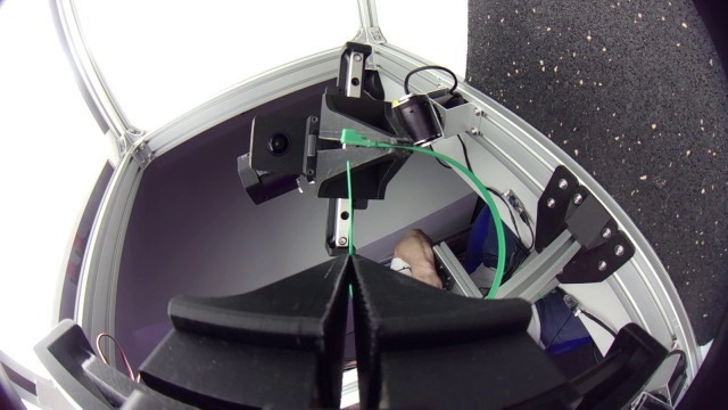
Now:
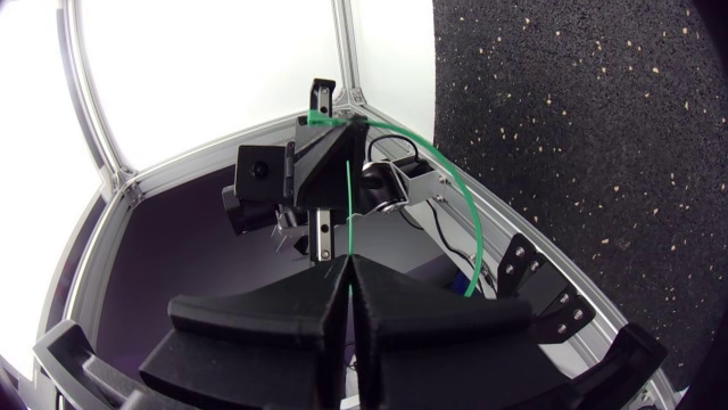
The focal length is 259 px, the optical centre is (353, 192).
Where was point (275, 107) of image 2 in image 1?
[290, 49]
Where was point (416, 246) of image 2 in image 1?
[432, 192]
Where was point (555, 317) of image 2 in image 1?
[598, 251]
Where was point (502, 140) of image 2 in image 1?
[541, 72]
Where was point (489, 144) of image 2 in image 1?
[528, 76]
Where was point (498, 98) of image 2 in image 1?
[537, 31]
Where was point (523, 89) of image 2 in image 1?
[563, 24]
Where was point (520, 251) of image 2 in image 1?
[563, 183]
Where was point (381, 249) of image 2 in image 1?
[397, 195]
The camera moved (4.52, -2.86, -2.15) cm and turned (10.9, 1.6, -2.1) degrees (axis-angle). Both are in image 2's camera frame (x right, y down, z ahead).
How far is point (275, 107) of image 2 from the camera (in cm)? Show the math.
Same point in image 1: (290, 49)
Lens distortion: too large to triangulate
Depth: about 68.2 cm
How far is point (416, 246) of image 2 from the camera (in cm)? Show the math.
Same point in image 1: (432, 192)
Lens distortion: small
Without the rotation = (432, 192) rotated by (-10.9, -1.6, 2.1) degrees = (425, 244)
Parallax in x = 425 - 416 = 9 px, too small to triangulate
Depth: about 161.1 cm
